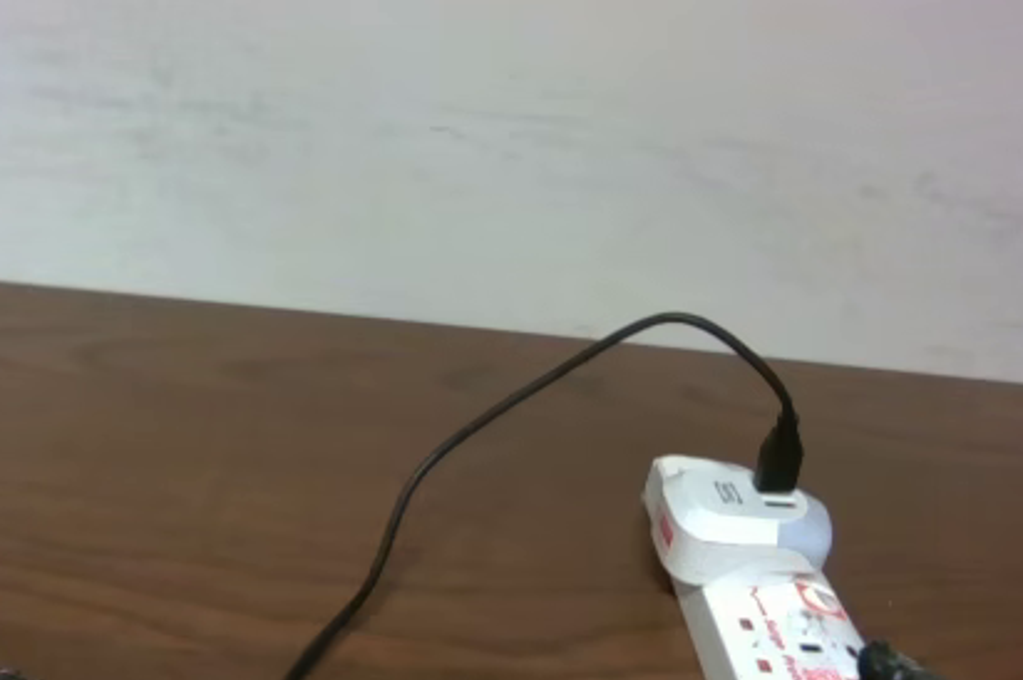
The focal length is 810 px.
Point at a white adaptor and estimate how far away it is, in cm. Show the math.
Pixel: (741, 537)
Opposite edges: (702, 672), (848, 623)
Size in the image = sqrt((848 - 702)**2 + (672 - 623)**2) = 154 px
Physical size ~ 6.3 cm
Distance = focal length * physical size / size in the image = 810 * 6.3 / 154 = 33.1 cm
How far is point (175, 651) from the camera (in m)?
0.315
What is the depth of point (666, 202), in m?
0.568
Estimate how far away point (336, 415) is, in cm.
48.3
